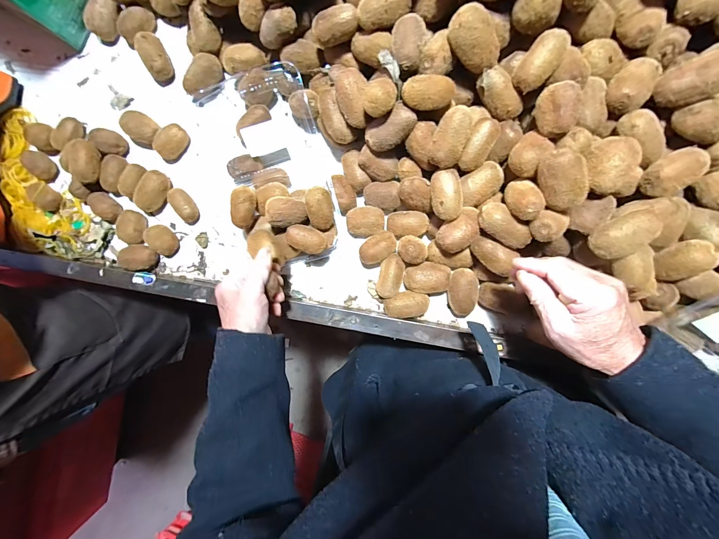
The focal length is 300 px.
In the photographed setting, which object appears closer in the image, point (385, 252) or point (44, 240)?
point (385, 252)

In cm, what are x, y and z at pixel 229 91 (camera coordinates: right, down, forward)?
(-22.7, -31.1, 52.8)

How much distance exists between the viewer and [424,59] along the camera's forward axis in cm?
36.8

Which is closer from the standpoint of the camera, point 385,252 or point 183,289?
point 385,252

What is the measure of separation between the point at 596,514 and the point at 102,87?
86.7 centimetres

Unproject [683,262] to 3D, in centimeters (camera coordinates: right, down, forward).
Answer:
(38.8, -0.8, 36.1)

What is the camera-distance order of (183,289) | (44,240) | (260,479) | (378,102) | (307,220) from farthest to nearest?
(44,240) → (183,289) → (307,220) → (378,102) → (260,479)

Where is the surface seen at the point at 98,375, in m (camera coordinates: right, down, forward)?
(-0.457, 0.185, 0.529)

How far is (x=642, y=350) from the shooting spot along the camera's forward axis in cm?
27.3

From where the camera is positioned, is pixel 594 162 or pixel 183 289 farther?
pixel 183 289

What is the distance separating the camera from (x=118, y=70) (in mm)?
560

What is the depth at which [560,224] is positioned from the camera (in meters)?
0.362

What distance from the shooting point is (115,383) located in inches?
22.81

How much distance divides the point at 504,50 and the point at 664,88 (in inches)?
7.07

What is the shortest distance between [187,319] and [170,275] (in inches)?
8.68

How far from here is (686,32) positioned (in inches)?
13.18

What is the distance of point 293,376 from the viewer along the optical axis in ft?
4.318

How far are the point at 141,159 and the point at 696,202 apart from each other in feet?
2.750

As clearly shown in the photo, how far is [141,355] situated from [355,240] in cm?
50.4

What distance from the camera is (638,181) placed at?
365 mm

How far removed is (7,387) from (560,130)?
784 mm

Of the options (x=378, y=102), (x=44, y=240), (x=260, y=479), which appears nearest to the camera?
(x=260, y=479)

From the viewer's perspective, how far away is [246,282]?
0.359 metres
